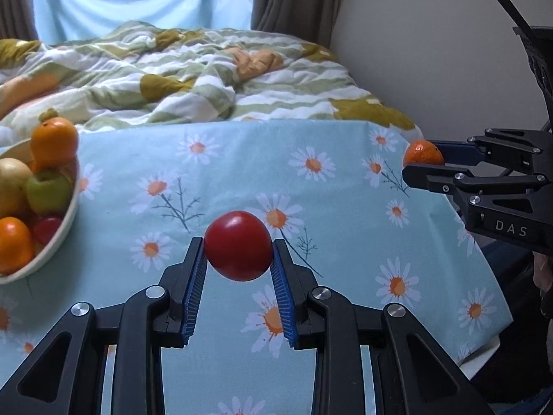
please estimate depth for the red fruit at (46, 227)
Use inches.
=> 7.2 inches
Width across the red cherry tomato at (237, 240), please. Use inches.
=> 1.1 inches
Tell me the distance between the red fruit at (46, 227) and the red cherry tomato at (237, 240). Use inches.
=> 7.8 inches
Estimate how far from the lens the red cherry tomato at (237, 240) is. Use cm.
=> 10.5 centimeters
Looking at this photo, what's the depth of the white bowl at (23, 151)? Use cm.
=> 24.7 centimeters
